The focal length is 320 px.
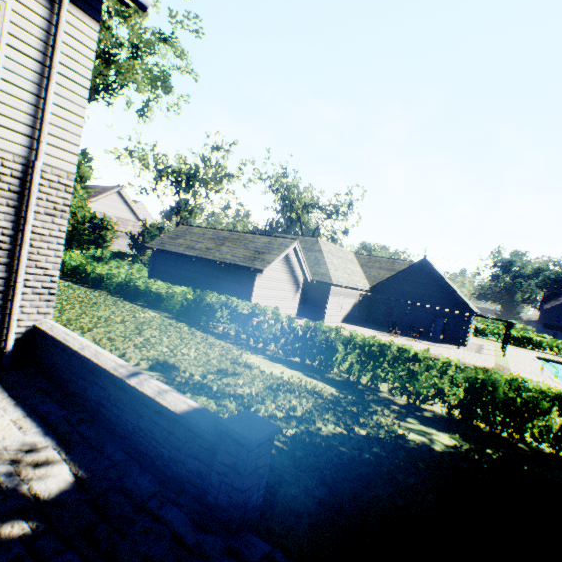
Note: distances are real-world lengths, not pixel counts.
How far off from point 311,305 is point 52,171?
23297 mm

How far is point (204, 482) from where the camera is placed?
3264 millimetres

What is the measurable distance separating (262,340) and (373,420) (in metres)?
7.26

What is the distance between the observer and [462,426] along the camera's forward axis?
9.43 metres

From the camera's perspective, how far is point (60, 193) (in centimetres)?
585

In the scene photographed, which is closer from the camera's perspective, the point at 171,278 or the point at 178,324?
the point at 178,324

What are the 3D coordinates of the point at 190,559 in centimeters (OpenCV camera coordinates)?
(-76, 235, 265)

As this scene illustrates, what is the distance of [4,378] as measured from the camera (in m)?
5.21

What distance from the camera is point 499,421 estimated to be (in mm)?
8830

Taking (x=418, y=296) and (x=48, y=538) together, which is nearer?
(x=48, y=538)

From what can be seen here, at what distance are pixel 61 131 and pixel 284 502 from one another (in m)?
6.70

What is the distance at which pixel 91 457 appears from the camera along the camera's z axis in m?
3.71

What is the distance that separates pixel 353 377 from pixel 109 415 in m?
8.71

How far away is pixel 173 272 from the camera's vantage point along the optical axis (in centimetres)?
2278

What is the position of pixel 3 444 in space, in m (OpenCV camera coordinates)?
(-3.13, 1.85, 3.67)

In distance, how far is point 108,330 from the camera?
8789 millimetres

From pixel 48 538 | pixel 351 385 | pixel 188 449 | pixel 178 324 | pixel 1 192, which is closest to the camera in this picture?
pixel 48 538

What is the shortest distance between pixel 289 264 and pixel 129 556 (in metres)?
18.9

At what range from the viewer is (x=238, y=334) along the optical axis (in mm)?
14741

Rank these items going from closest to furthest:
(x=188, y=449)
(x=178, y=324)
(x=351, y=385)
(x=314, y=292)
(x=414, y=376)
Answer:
(x=188, y=449) → (x=414, y=376) → (x=351, y=385) → (x=178, y=324) → (x=314, y=292)

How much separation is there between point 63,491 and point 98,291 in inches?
769

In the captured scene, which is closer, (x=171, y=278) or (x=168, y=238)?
(x=171, y=278)

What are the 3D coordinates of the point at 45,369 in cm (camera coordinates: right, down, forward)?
(-396, 150, 549)
